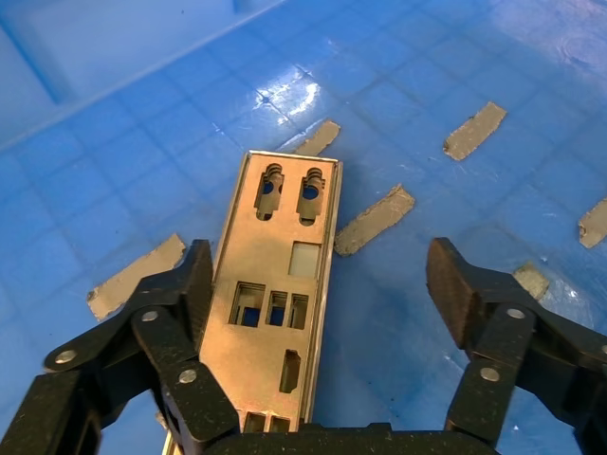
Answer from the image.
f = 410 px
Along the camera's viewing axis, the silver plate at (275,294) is 15.9 centimeters out.
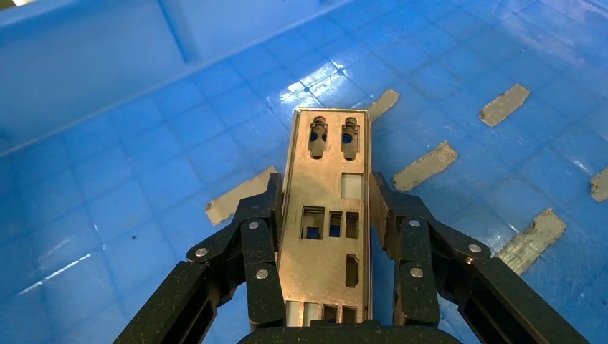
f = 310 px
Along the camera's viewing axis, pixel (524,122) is 19.5 centimeters out.
